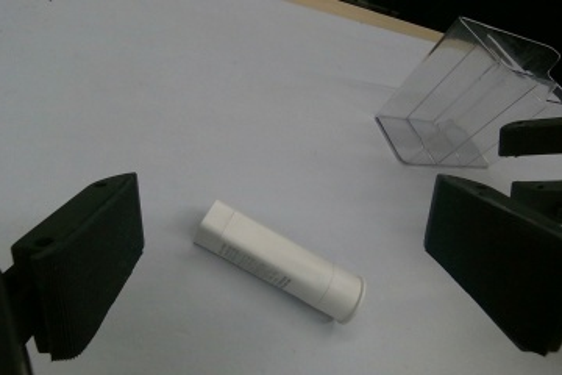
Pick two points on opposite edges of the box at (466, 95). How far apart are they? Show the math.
Actual size ≈ 16.0 cm
Endpoints: (390, 143), (550, 45)
Apparent size = √((550 − 390)² + (143 − 45)²) = 188 px
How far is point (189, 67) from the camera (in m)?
0.258
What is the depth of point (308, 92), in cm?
29.8
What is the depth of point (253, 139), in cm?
24.0
